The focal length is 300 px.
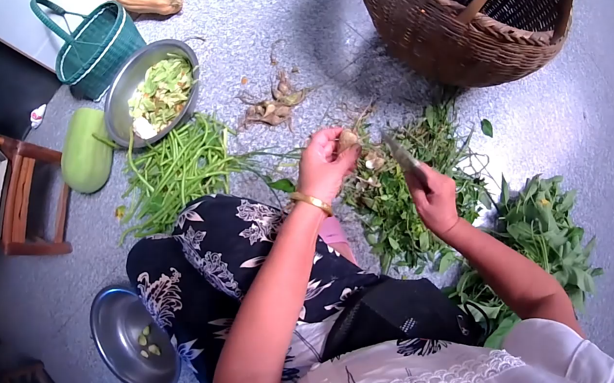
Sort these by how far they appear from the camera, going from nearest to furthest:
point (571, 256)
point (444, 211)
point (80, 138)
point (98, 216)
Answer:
point (444, 211)
point (571, 256)
point (80, 138)
point (98, 216)

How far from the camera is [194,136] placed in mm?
728

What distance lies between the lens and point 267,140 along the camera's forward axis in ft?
2.493

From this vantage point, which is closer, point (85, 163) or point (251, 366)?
point (251, 366)

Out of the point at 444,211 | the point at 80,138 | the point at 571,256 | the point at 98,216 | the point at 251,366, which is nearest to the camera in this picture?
the point at 251,366

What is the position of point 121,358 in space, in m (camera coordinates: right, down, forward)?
(-0.550, 0.507, 0.661)

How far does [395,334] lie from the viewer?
293 mm

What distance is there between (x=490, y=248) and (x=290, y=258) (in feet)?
0.895

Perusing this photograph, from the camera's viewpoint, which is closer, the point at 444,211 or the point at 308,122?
the point at 444,211

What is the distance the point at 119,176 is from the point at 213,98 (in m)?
0.389

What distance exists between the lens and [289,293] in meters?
0.322

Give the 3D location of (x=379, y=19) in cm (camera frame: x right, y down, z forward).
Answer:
(14.8, -34.5, 51.4)

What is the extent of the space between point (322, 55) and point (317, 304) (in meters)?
0.655

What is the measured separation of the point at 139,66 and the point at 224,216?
69.0cm

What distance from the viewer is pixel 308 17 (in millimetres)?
775

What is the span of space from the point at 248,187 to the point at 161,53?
494 mm

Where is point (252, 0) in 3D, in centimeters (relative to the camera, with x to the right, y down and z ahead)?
(-17.5, -61.6, 80.6)

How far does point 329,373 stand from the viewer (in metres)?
0.260

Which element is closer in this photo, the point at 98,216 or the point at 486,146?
the point at 486,146

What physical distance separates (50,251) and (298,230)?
3.005 ft

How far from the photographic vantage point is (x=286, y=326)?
317mm

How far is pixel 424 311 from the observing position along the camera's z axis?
1.077 feet

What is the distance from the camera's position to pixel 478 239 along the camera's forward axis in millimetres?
364
